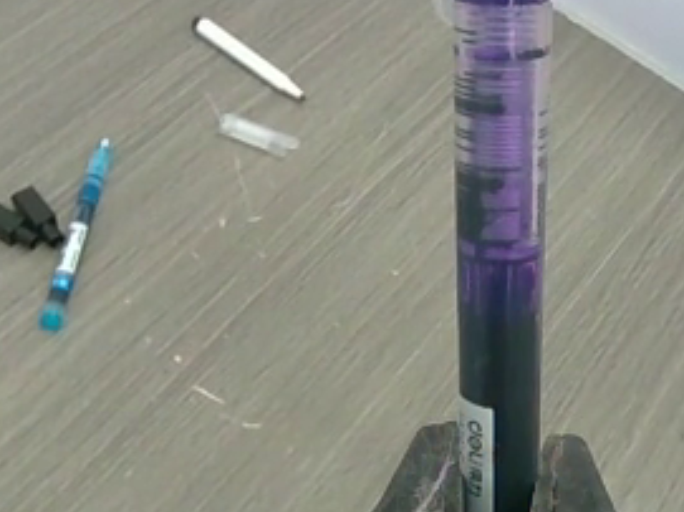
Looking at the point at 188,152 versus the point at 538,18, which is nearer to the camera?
the point at 538,18

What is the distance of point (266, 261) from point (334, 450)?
4.52 inches

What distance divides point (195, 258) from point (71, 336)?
2.93 inches

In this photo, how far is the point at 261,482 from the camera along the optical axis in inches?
18.41

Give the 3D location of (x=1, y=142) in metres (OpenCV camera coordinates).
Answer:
(-0.179, -0.059, 0.567)

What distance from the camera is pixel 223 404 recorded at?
490 mm

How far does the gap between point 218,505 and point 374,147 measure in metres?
0.238

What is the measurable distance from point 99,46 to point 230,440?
26.5 centimetres

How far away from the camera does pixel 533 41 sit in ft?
0.318

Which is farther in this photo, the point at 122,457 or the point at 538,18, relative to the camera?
the point at 122,457

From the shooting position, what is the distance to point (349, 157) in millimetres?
589

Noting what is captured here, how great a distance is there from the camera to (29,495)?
1.490 feet

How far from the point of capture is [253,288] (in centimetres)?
52.9

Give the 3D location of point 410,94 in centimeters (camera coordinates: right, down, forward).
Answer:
(4.4, -10.0, 62.6)

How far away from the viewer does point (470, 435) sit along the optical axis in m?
0.113

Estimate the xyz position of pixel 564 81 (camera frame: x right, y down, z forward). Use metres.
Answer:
(0.147, -0.115, 0.650)

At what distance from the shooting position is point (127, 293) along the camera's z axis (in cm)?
52.1

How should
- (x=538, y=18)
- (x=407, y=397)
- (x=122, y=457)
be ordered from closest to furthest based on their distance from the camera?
(x=538, y=18) < (x=122, y=457) < (x=407, y=397)

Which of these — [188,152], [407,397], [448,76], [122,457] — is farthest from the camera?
[448,76]

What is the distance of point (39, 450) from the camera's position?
0.467 meters

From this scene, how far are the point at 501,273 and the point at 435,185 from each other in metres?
0.484

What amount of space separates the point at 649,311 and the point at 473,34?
0.484 meters

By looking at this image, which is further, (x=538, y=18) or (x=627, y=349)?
(x=627, y=349)
